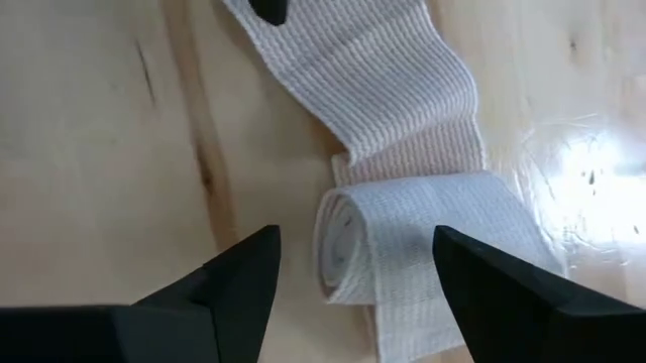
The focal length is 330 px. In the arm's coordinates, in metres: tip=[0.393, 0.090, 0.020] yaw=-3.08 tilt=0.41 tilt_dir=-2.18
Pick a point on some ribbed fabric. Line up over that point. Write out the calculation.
Ribbed fabric: at (380, 217)
Going straight down, the gripper lands at: (360, 238)
Gap right in the image ≈ 0.006 m
Gap up in the image ≈ 0.008 m
Image right, in the arm's axes = (cos(yaw), sin(yaw)) = (cos(-3.08), sin(-3.08)) = (-0.998, -0.062)
Image up, in the arm's axes = (-sin(yaw), cos(yaw)) = (0.062, -0.998)
Move = gap right · image right + gap up · image up = 0.006 · (-0.998, -0.062) + 0.008 · (0.062, -0.998) = (-0.005, -0.008) m
Goal = tip + move = (0.393, 0.090) + (-0.005, -0.008) = (0.388, 0.082) m
Distance to move = √((-0.005)² + (-0.008)²) = 0.009 m
Lined up to begin with (within 0.02 m)? 0.009 < 0.02, so yes
